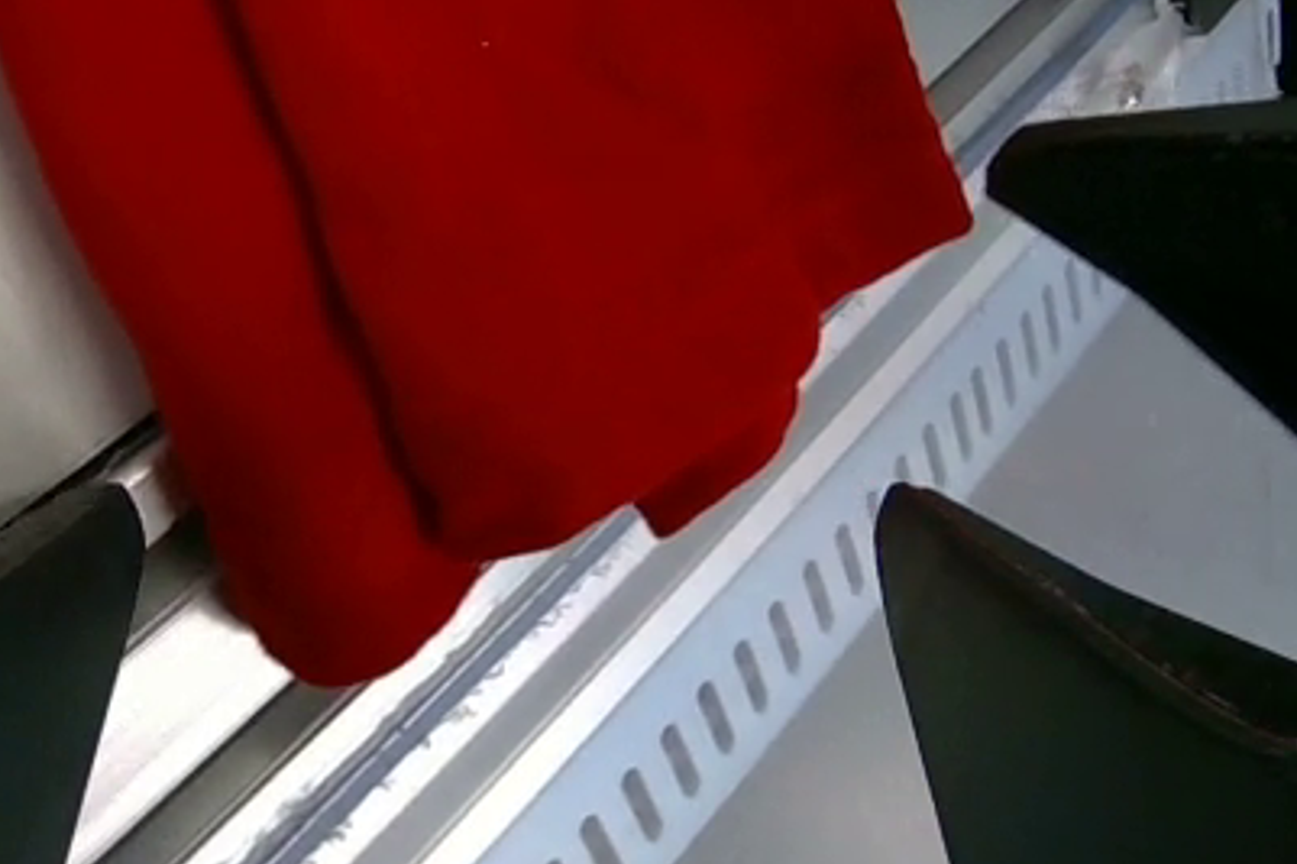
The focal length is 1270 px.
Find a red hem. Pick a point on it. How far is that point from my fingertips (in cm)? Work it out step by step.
Where the fingertips would meet: at (501, 516), depth: about 14.9 cm
Red hem: at (719, 477), depth: about 19.1 cm
Ahead = object depth - fingertip depth = 19.1 - 14.9 = 4.2 cm
Right of the fingertips: about 3.2 cm
Down from the fingertips: about -0.1 cm
Total distance = sqrt(ahead^2 + right^2 + down^2) = sqrt(4.2^2 + 3.2^2 + (-0.1)^2) = 5.3 cm
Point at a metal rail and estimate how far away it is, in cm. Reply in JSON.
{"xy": [541, 645], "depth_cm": 19.7}
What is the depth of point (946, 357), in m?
0.262
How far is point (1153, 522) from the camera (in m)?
0.346
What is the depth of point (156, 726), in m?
0.156
